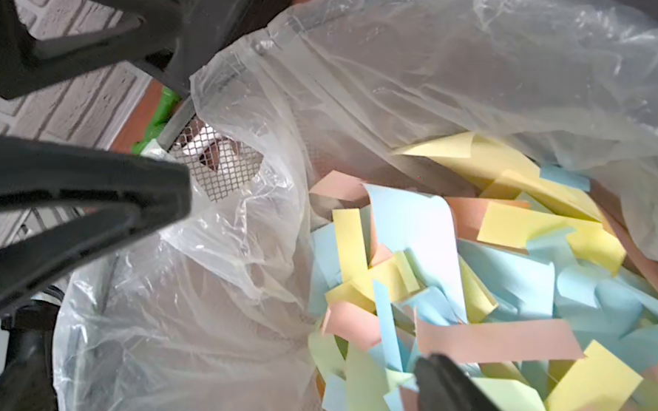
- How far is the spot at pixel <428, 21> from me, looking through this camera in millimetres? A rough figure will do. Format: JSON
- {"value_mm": 170}
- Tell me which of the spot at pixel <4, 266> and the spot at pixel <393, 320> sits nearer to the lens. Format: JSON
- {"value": "spot at pixel <4, 266>"}
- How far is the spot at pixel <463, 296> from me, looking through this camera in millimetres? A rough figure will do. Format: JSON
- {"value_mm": 258}
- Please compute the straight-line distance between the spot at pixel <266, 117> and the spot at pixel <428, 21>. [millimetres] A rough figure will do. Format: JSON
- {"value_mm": 91}
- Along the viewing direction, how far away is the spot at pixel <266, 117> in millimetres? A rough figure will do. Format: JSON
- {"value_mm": 232}
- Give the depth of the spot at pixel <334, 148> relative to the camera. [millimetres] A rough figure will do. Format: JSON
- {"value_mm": 263}
